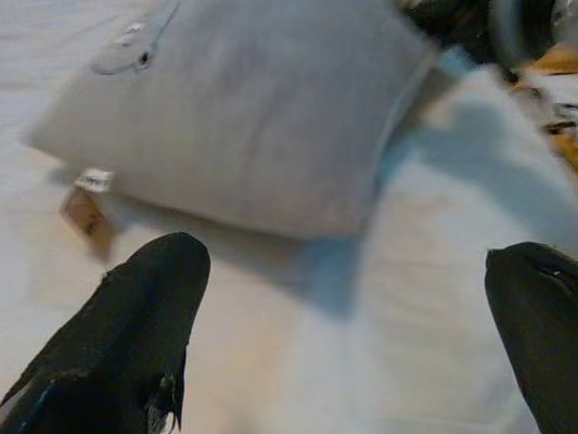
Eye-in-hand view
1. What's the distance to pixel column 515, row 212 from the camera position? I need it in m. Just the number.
0.352
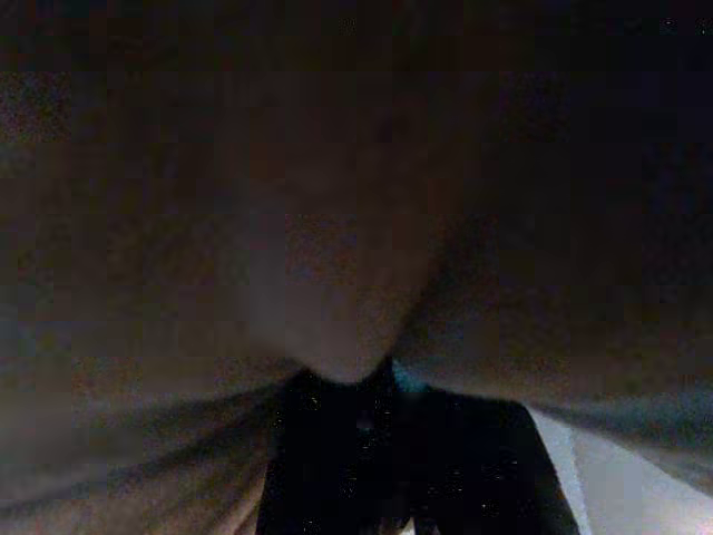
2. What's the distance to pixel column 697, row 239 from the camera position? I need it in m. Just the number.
0.064
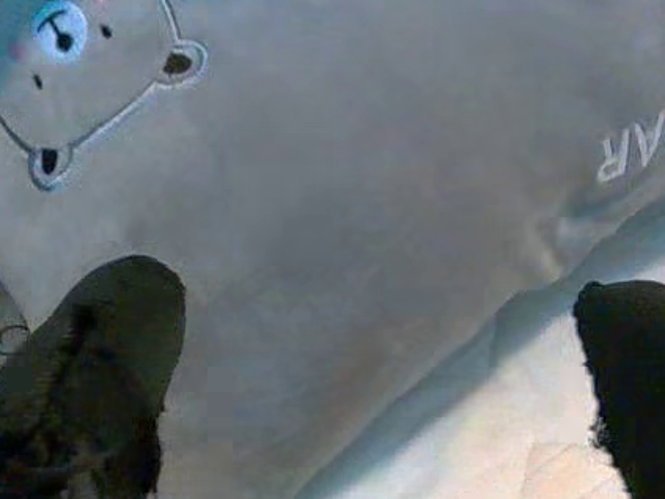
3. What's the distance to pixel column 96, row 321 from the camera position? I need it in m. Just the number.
0.076
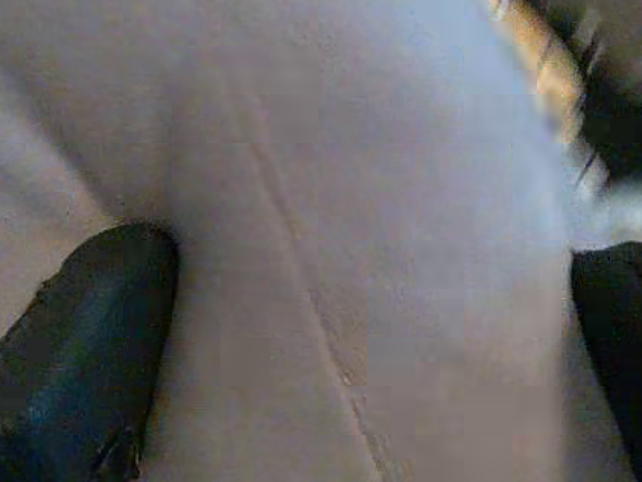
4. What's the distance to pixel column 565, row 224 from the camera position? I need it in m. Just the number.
0.097
